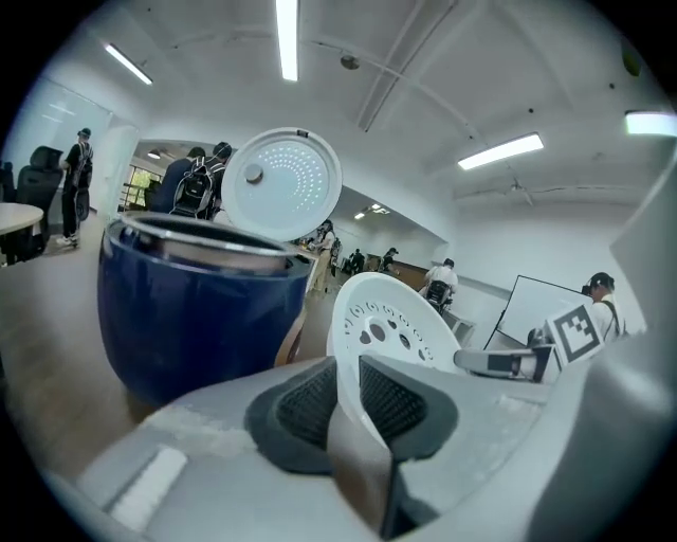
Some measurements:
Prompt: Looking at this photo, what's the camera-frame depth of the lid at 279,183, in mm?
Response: ~299 millimeters

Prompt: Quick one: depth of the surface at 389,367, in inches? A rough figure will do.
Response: ~3 inches

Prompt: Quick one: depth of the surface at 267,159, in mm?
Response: ~284 millimeters

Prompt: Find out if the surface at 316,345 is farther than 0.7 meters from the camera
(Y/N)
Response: N

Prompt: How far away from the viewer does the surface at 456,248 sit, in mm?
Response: ~3020 millimeters

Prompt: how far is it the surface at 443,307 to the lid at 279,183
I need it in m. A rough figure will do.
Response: ~2.64 meters

